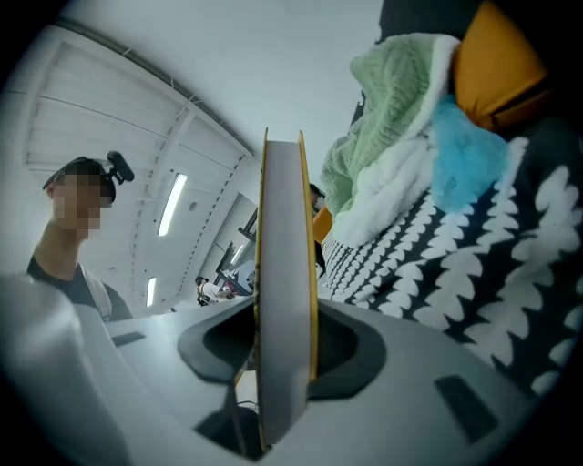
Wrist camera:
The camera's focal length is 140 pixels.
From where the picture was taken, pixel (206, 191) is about 268 cm away.
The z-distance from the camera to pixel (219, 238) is 370 cm.
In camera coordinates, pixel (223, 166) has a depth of 263 cm.
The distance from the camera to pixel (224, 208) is 330 cm.
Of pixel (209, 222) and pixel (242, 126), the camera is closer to pixel (242, 126).
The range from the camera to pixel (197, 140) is 173 cm.
